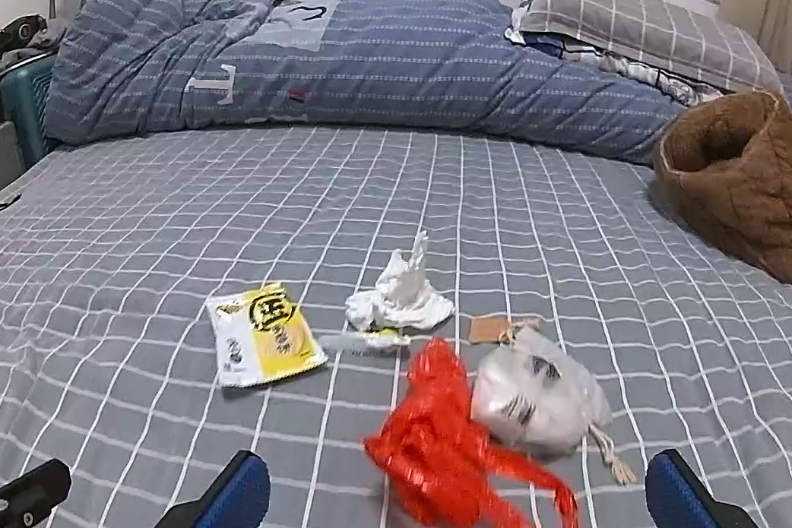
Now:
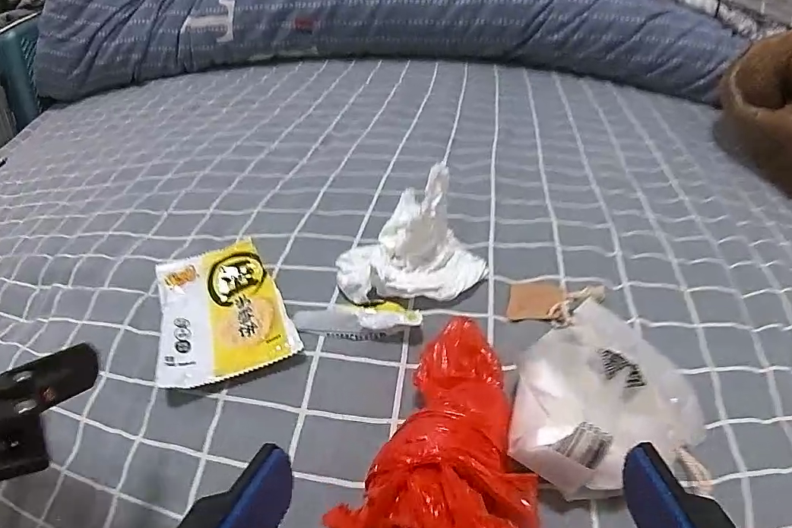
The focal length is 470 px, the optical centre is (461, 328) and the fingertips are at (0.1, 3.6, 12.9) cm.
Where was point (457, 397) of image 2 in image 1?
[435, 387]
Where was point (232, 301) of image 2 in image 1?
[269, 328]
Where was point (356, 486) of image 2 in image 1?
[367, 447]
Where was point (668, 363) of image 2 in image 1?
[584, 370]
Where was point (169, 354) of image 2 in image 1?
[226, 363]
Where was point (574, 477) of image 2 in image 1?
[513, 432]
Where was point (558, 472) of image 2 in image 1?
[502, 429]
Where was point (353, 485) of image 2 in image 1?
[365, 446]
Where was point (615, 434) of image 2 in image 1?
[538, 406]
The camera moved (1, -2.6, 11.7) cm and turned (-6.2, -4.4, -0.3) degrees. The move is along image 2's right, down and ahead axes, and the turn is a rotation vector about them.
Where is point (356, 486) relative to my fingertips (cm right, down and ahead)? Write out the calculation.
In image 1: (367, 447)
Lens distortion: small
Without the rotation = (367, 447) rotated by (6.2, 4.4, 0.3) degrees = (405, 393)
Disparity in y = 393 - 486 = -93 px
Pixels from centre = 393 - 328 = 65 px
Depth = (focal length × move down - pixels from centre × move ahead) / disparity = (470 × (-2.6) - 65 × 11.7) / (-93) = (-1222 - 760.5) / (-93) = -1982.5 / (-93) = 21.3 cm
Right of the camera ≈ -5.1 cm
Down from the camera ≈ 7.6 cm
Offset = (right, down, depth) - fingertips = (-5.1, 7.6, 21.3) - (0.1, 3.6, 12.9) = (-5.2, 4.0, 8.4) cm
Would closing now pinch that exact spot? no
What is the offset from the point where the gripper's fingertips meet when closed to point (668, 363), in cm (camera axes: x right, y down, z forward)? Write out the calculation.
In image 1: (584, 370)
Lens distortion: too large to triangulate
Estimated depth ≈ 22.5 cm
Right of the camera ≈ 10.7 cm
Down from the camera ≈ 1.8 cm
Offset = (right, down, depth) - fingertips = (10.7, 1.8, 22.5) - (0.1, 3.6, 12.9) = (10.6, -1.8, 9.6) cm
Would closing now pinch that exact spot? no
